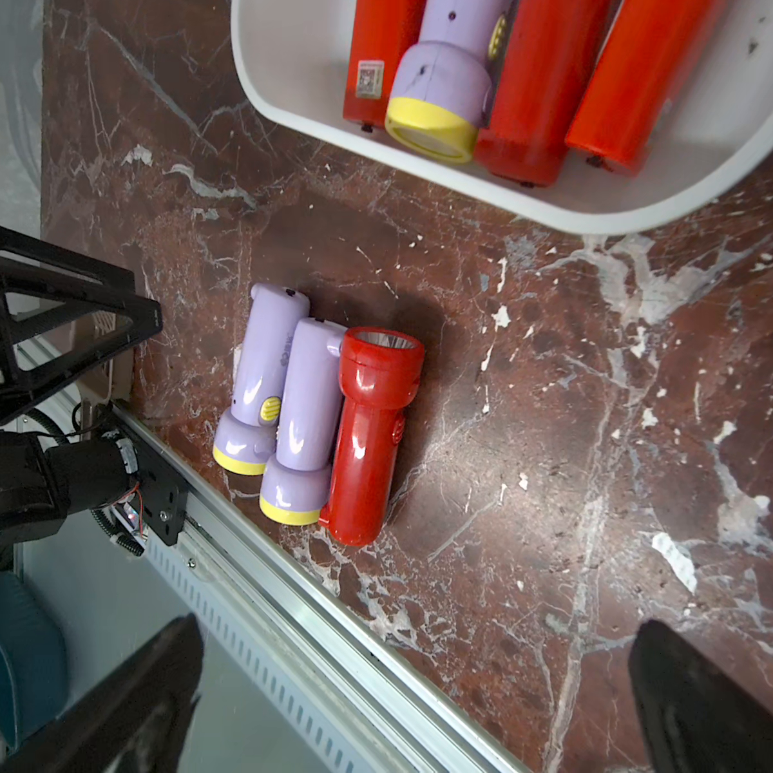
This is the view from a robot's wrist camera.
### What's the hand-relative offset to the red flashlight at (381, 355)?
Left by 0.7 inches, up by 0.1 inches, forward by 5.7 inches

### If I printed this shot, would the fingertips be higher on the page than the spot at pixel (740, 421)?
No

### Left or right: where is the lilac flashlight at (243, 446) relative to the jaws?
Left

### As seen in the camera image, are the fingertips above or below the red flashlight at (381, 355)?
Below

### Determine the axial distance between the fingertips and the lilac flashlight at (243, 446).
7.2 inches

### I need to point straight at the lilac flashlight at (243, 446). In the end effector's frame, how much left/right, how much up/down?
Left by 4.5 inches, down by 3.0 inches

